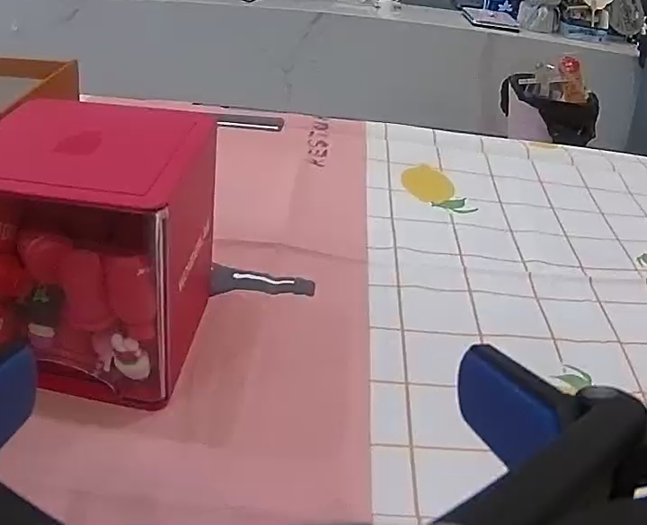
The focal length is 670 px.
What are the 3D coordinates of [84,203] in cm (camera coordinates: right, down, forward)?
(-9.1, -2.2, 24.5)

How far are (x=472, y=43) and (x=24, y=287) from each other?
63.47 inches

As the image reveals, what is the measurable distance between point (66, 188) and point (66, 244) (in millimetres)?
25

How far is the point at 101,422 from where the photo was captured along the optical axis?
0.979 feet

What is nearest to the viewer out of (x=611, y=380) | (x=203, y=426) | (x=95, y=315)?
(x=95, y=315)

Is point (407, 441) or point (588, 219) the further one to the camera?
point (588, 219)

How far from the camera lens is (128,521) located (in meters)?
0.253

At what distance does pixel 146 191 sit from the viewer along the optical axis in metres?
0.254

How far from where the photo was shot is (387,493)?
28.0 cm

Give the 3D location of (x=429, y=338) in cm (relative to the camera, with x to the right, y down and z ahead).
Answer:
(6.0, 4.4, 37.9)

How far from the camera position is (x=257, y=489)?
0.277 m

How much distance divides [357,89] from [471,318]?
57.10 inches

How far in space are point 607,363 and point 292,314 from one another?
188mm

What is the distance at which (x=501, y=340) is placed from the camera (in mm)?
383

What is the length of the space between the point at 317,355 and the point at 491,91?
154.5 cm

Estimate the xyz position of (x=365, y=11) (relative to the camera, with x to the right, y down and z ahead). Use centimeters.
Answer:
(12.0, -66.4, 170.6)

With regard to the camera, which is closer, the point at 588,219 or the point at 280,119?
the point at 588,219

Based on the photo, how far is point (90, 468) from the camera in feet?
0.897

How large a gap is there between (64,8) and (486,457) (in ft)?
5.791

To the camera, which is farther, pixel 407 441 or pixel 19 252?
pixel 407 441

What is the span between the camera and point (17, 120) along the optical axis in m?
0.304

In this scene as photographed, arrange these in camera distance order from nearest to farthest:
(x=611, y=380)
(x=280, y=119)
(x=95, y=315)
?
1. (x=95, y=315)
2. (x=611, y=380)
3. (x=280, y=119)

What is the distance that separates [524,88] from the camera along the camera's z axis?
1.470 m
